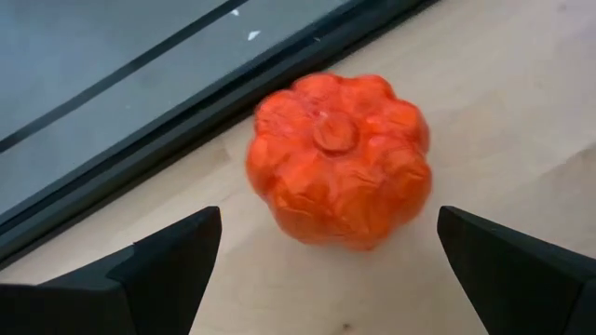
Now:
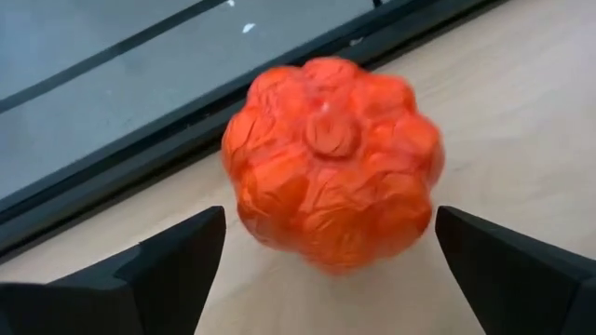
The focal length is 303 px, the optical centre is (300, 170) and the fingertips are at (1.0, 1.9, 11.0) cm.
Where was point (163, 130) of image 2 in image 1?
[159, 129]
